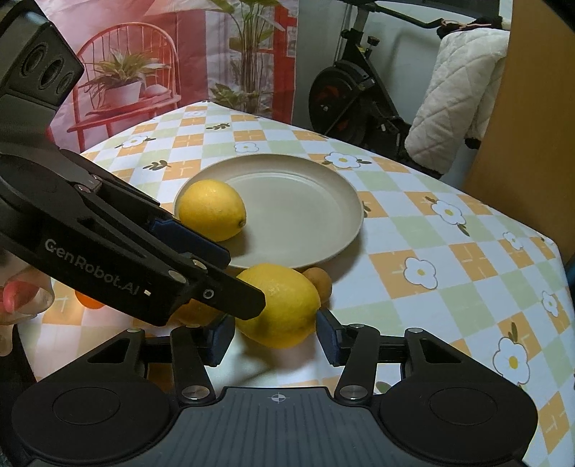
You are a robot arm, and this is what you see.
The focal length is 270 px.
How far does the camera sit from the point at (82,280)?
67mm
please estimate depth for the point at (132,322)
196mm
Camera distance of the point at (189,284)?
105mm
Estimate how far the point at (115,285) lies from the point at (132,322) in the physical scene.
149mm
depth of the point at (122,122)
825mm
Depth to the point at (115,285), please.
74mm
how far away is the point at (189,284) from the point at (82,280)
46mm
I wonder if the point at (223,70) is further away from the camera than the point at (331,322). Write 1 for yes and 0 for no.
1
